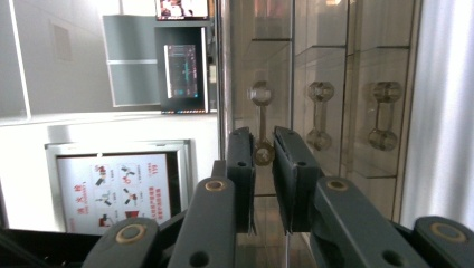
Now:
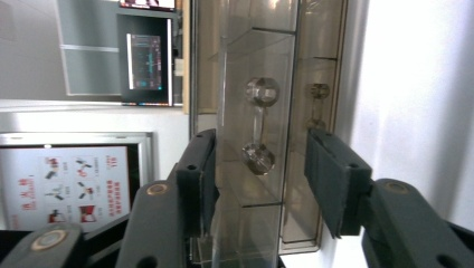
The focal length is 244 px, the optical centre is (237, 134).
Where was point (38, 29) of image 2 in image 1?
[89, 48]
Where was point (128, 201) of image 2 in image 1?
[168, 207]
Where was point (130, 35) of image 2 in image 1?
[167, 46]
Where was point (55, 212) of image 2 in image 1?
[104, 217]
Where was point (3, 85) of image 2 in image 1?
[62, 100]
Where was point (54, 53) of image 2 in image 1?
[102, 68]
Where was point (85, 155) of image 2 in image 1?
[129, 163]
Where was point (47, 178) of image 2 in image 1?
[97, 184]
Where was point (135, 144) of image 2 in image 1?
[174, 151]
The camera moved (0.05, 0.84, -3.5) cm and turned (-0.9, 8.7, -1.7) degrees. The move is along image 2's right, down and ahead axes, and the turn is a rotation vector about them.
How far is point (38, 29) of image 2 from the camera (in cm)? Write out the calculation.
In image 1: (89, 48)
Lens distortion: small
Corrected for the turn = (89, 48) rotated by (0.9, -8.7, 1.7) degrees = (35, 28)
Parallax in x = 35 - 38 = -3 px, too small to triangulate
Estimated depth ≈ 184.5 cm
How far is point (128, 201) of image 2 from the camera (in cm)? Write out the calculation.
In image 1: (168, 207)
Lens distortion: small
Corrected for the turn = (168, 207) rotated by (0.9, -8.7, 1.7) degrees = (124, 204)
Parallax in x = 124 - 128 = -4 px, too small to triangulate
Estimated depth ≈ 140.7 cm
